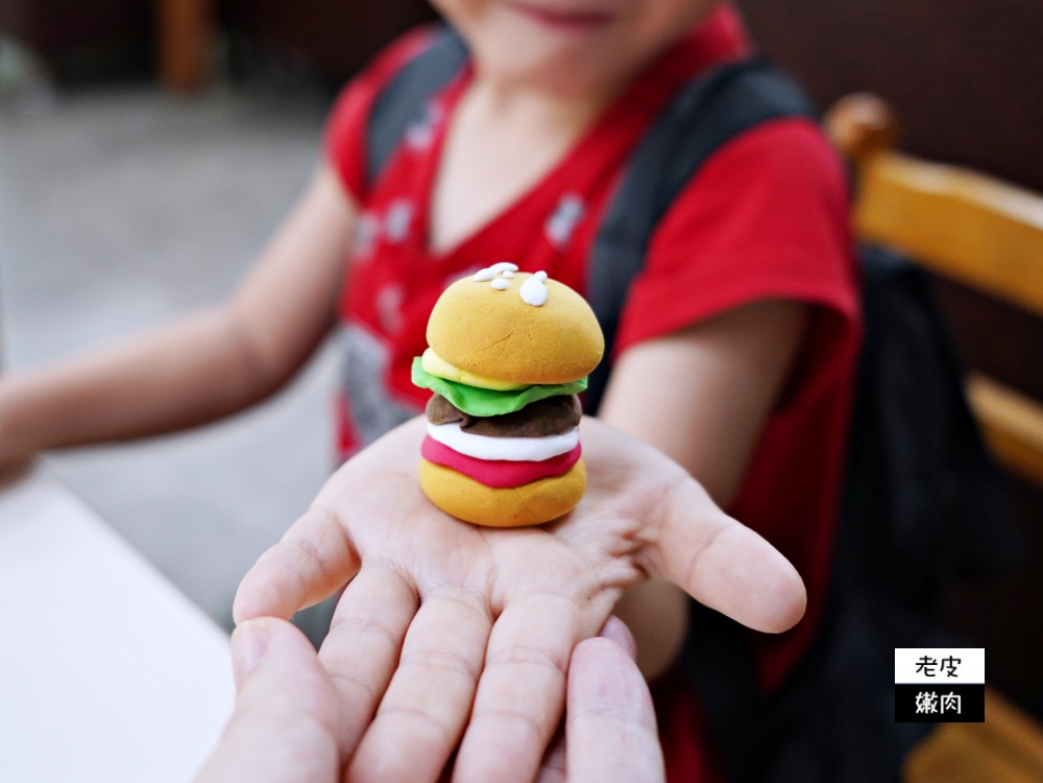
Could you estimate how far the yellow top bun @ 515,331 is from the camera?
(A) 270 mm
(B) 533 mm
A
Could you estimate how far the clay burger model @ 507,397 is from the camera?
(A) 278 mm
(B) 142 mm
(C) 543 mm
A
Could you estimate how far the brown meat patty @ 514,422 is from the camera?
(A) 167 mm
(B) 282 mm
B
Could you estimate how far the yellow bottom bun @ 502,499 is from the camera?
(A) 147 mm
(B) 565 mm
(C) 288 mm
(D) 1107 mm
C
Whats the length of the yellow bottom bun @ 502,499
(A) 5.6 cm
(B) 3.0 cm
B
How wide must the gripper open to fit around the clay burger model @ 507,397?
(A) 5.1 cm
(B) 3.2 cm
B
